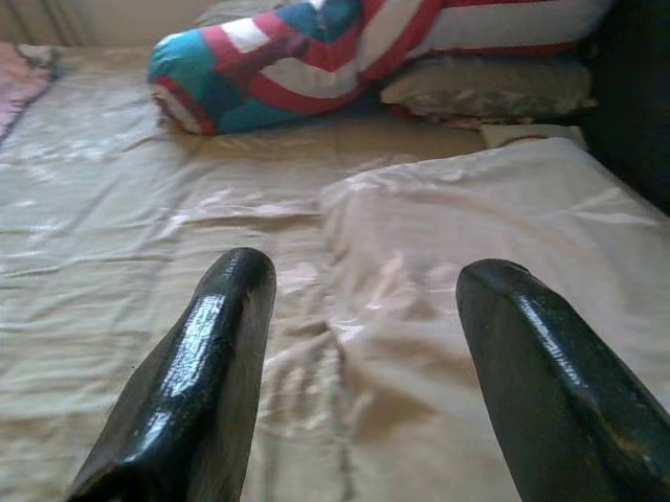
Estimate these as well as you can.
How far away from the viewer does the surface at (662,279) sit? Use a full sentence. The surface at (662,279) is at a depth of 40.3 cm.
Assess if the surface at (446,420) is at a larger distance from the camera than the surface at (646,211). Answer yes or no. no
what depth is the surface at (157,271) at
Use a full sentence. The z-distance from the camera to the surface at (157,271) is 57.5 cm.
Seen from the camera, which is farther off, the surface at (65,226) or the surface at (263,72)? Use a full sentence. When the surface at (65,226) and the surface at (263,72) are compared by camera distance, the farther is the surface at (263,72).
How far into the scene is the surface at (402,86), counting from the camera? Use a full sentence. In this image, the depth of the surface at (402,86) is roughly 78.7 cm.
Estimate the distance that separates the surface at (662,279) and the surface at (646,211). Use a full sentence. The 3D distance between the surface at (662,279) and the surface at (646,211) comes to 11.1 cm.
